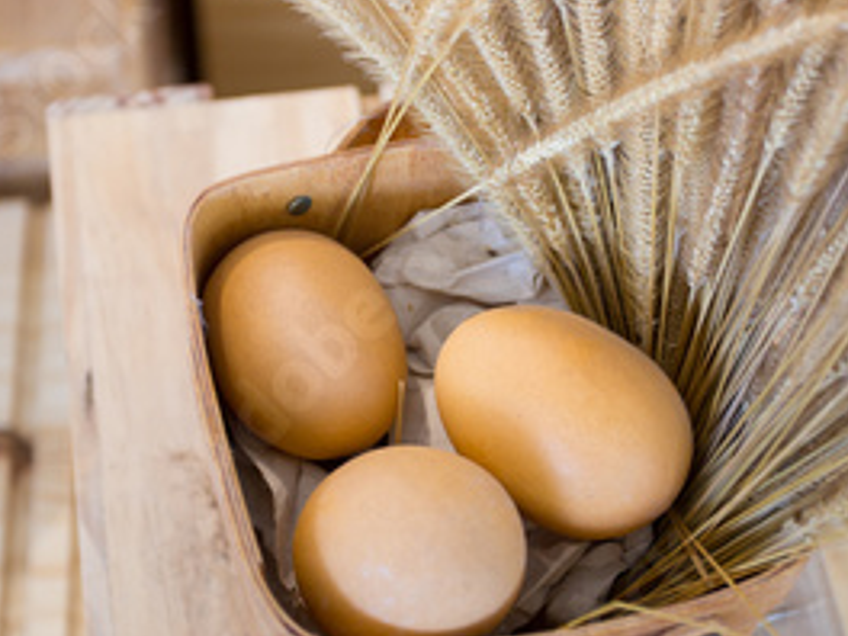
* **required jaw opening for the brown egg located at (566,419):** 0.042 metres.
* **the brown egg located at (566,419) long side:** 0.061 metres.
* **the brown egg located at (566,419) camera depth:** 0.368 metres.
